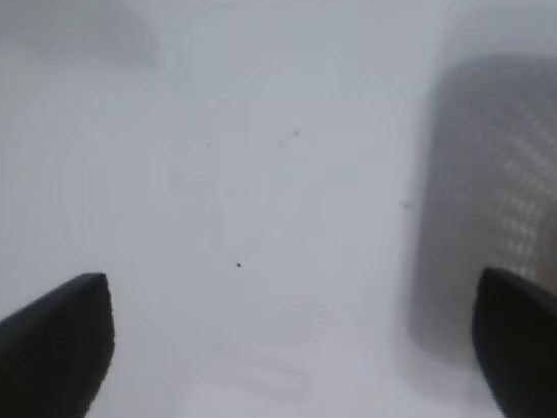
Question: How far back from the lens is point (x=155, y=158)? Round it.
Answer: 26cm

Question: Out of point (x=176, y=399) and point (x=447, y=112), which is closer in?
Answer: point (x=447, y=112)

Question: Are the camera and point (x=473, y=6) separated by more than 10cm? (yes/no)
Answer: yes

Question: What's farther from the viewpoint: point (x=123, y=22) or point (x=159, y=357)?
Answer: point (x=159, y=357)

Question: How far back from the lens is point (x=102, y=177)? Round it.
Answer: 27cm

